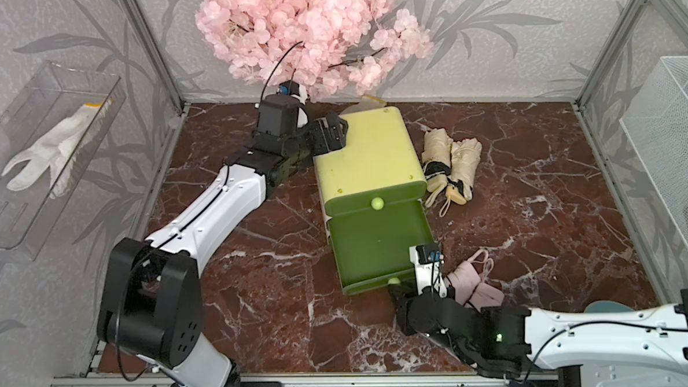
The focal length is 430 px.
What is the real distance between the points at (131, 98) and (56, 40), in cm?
26.6
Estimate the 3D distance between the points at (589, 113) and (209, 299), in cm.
112.3
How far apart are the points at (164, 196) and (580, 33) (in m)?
1.133
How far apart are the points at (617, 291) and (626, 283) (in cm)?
4.0
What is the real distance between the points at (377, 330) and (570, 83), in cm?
88.0
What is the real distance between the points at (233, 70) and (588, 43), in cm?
91.4
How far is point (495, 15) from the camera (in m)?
1.074
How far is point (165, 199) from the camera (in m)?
1.027
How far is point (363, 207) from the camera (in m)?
0.804
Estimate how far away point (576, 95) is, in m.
1.256
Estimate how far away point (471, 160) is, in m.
1.051
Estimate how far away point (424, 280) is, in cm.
70.4
